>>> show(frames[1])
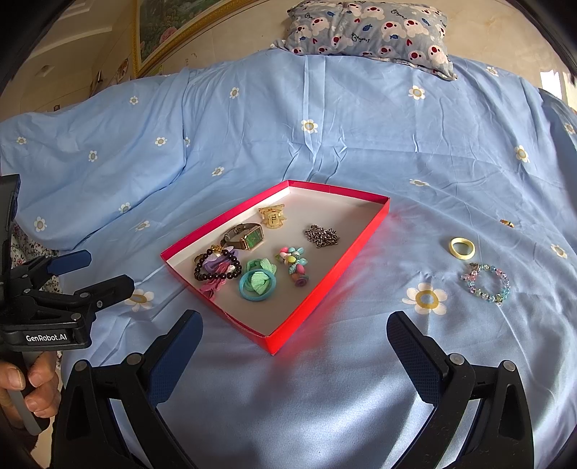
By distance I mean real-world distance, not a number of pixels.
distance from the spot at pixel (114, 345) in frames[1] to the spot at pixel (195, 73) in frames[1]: 1173 mm.
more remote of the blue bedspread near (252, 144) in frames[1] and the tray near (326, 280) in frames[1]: The blue bedspread.
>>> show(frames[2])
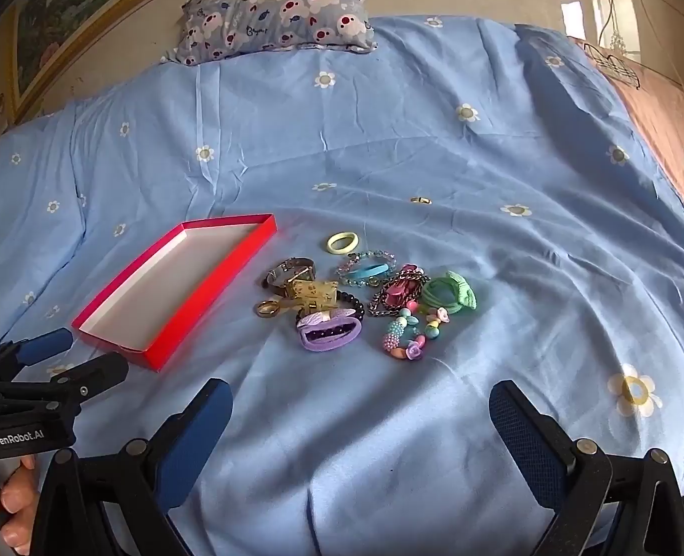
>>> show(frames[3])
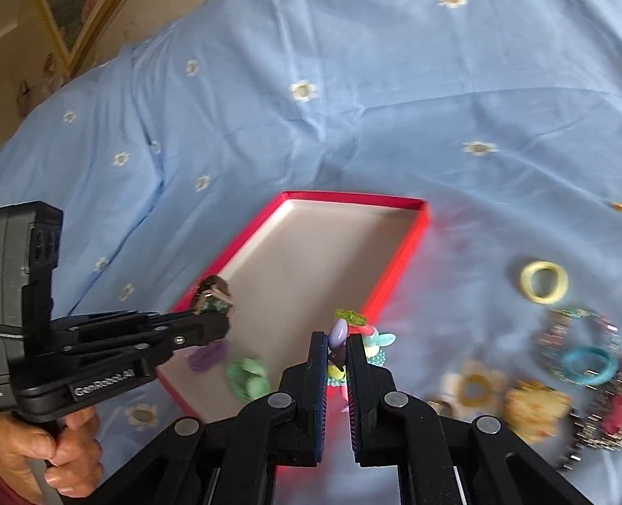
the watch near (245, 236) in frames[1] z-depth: 287 mm.
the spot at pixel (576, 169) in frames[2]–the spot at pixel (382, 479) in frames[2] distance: 596 mm.
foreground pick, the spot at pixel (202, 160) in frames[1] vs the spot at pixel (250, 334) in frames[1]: The spot at pixel (250, 334) in frames[1].
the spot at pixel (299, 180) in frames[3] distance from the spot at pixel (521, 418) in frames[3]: 464 mm.
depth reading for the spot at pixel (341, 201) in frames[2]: 473 mm.
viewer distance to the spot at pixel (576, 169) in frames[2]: 426 mm.
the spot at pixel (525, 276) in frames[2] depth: 257 mm.
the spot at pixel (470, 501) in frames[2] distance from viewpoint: 122 mm.
